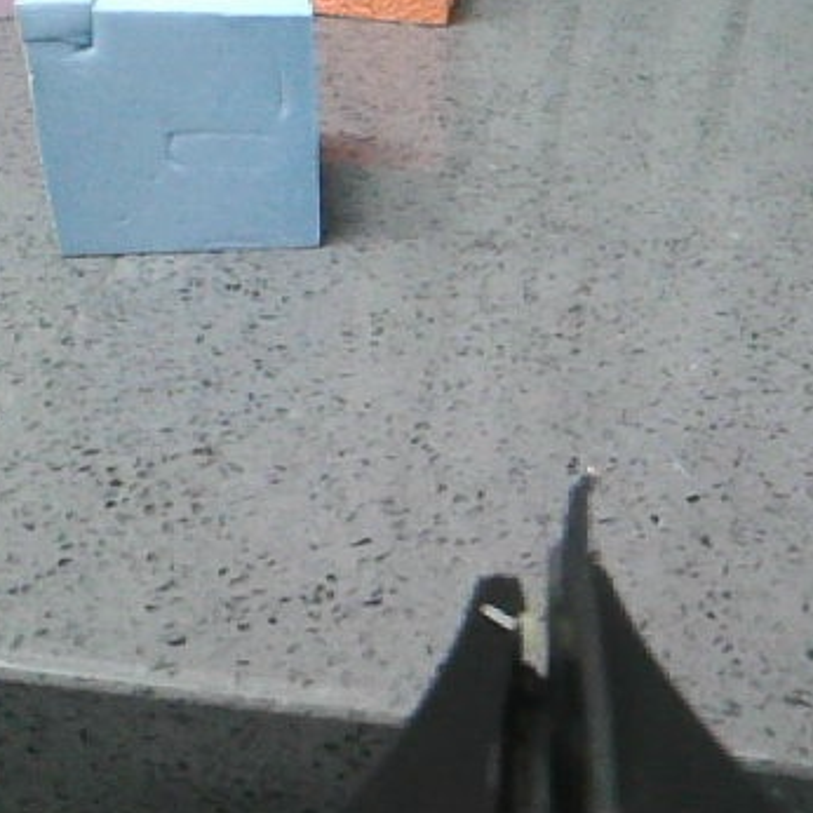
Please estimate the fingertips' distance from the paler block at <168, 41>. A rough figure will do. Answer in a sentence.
The distance separating the paler block at <168, 41> from the fingertips is 19 cm.
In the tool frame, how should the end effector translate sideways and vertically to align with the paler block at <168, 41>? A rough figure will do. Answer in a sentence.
The in-plane displacement from the gripper axis to the paler block at <168, 41> amounts to 8 cm to the left and 4 cm up.
